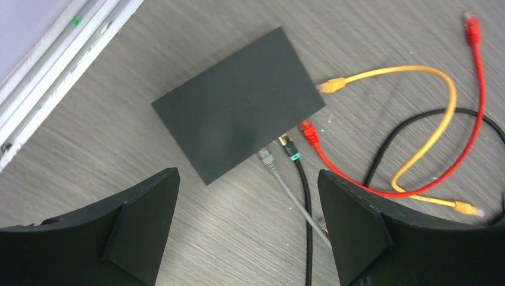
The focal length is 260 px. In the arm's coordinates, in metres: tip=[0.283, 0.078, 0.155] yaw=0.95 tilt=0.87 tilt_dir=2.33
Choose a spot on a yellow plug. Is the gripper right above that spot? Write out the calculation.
Yellow plug: pixel (335, 83)
Spot straight below the gripper: (223, 158)
Offset right in the picture ≈ 0.135 m
Offset up in the picture ≈ 0.085 m
Picture right, in the arm's axes = (cos(yaw), sin(yaw)) = (cos(0.95), sin(0.95)) = (0.582, 0.813)
Picture up, in the arm's axes = (-sin(yaw), cos(yaw)) = (-0.813, 0.582)
Move = offset right × picture right + offset up × picture up = 0.135 × (0.582, 0.813) + 0.085 × (-0.813, 0.582) = (0.009, 0.159) m
Target = tip + move = (0.283, 0.078) + (0.009, 0.159) = (0.292, 0.237) m
Length of the move = √(0.009² + 0.159²) = 0.159 m
Lined up (within 0.02 m)? 0.159 ≥ 0.02, so no
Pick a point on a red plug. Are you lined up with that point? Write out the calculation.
Red plug: pixel (472, 29)
Spot straight below the gripper: (223, 158)
Offset right in the picture ≈ 0.340 m
Offset up in the picture ≈ 0.168 m
Picture right, in the arm's axes = (cos(yaw), sin(yaw)) = (cos(0.95), sin(0.95)) = (0.582, 0.813)
Picture up, in the arm's axes = (-sin(yaw), cos(yaw)) = (-0.813, 0.582)
Move = offset right × picture right + offset up × picture up = 0.340 × (0.582, 0.813) + 0.168 × (-0.813, 0.582) = (0.061, 0.374) m
Target = tip + move = (0.283, 0.078) + (0.061, 0.374) = (0.344, 0.452) m
Length of the move = √(0.061² + 0.374²) = 0.379 m
Lined up (within 0.02 m)? 0.379 ≥ 0.02, so no
